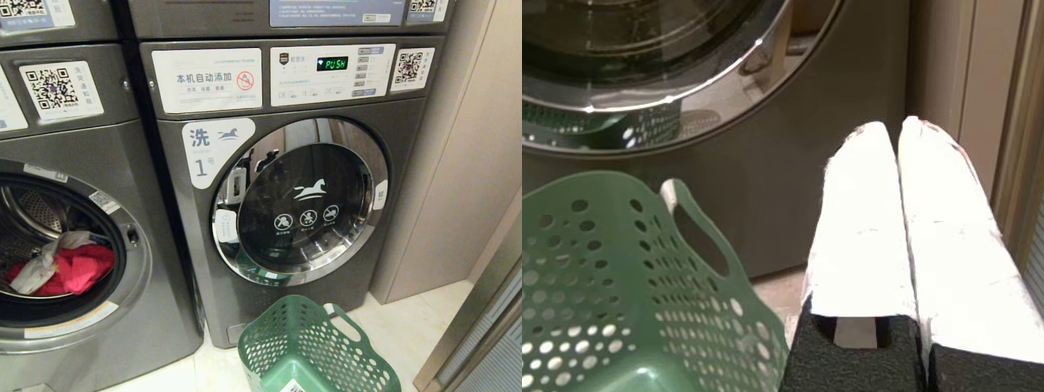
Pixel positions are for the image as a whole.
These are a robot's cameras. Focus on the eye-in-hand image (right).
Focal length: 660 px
(1) How far from the camera would you say the spot at pixel (551,369) is (centimetres)? Round it. Just the number.
Solution: 83
(2) Could you estimate how far the spot at pixel (838,1) is from the camera (centimetres)? Round it. Just the number.
Solution: 72
(3) Checking: how far is the spot at pixel (618,335) from my camera right now (centimetres)? Round it. Just the number.
Solution: 87
(4) Looking from the camera, how much further away is the spot at pixel (777,312) than the spot at pixel (679,238) (centimetres)? Round it. Just the number.
Solution: 25
(5) Tell me the distance from the viewpoint to the spot at pixel (803,121). Give it in centimetres. Round it. Just the number.
Solution: 82
(6) What's the distance from my viewpoint to the spot at pixel (805,216) (centimetres)? Round it. Just the number.
Solution: 94
(7) Let me check the distance from the spot at pixel (551,369) to the spot at pixel (777,312). Give it in centimetres. Round it. Just the number.
Solution: 30
(8) Measure the spot at pixel (618,335) to the spot at pixel (679,238), straight line. Give it in centimetres. Round it. Just the number.
Solution: 25
